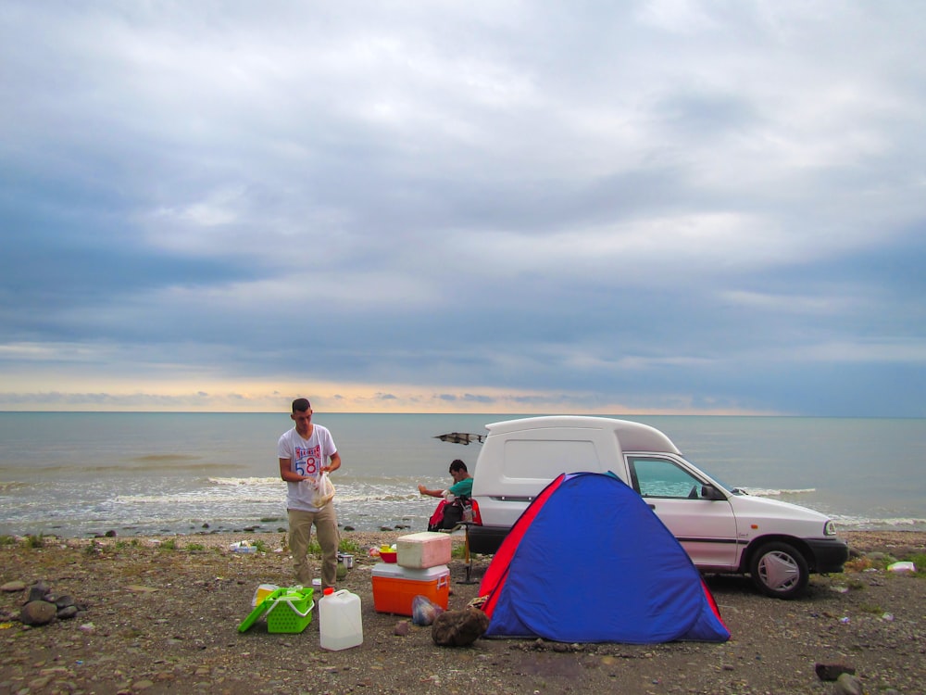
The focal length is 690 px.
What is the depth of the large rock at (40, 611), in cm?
697.7
